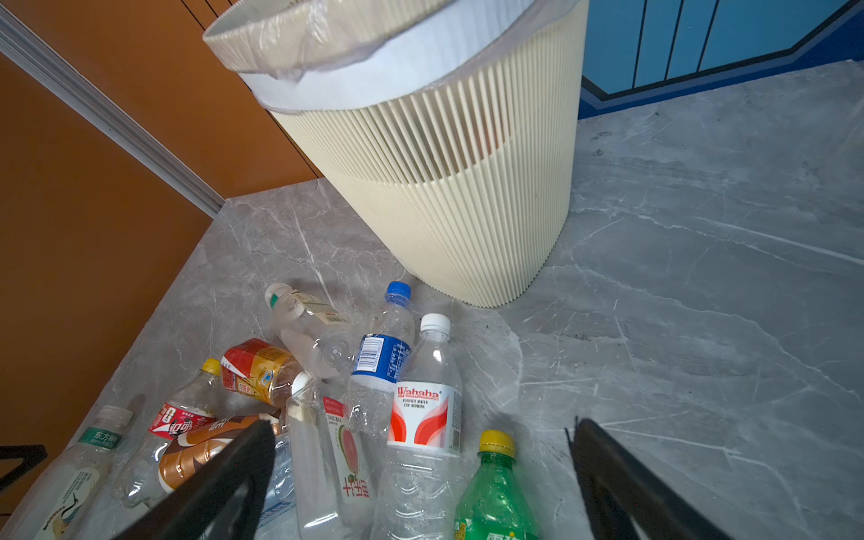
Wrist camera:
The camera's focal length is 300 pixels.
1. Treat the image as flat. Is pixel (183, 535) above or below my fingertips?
Below
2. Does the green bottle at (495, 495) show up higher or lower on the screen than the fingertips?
Lower
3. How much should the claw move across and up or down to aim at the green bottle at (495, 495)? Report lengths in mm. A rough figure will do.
57 mm to the right; 162 mm down
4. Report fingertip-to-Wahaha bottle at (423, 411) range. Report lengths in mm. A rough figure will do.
Roughly 180 mm
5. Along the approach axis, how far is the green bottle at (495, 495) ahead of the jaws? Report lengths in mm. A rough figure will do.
Roughly 67 mm
